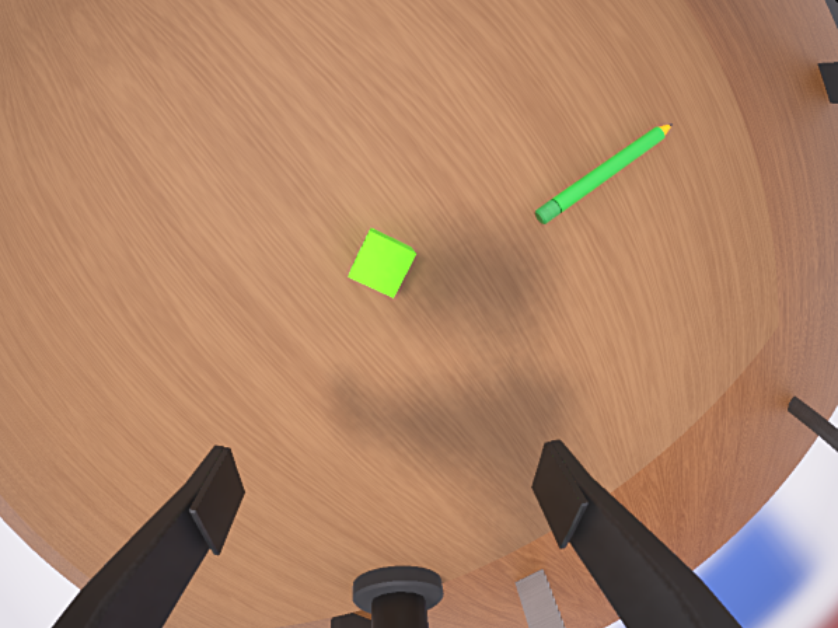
How far ahead along the tool axis is the pen from the TCP in inches?
roughly 3.5 inches
How distant is the block from the gripper fingertips in inches?
roughly 3.5 inches
For alignment with the pen, would you move the gripper left or right?
right
Check the distance from my fingertips to point (391, 374). Report lengths in inches.
roughly 3.9 inches
Which way, and how far, should the hand shift sideways to be centered on point (201, 161) in inches?
left 3.7 inches
Along the approach direction, how far is point (201, 161) past the fingertips in inches?
roughly 3.6 inches
Is point (152, 491) leftwards compared to the claw?
yes
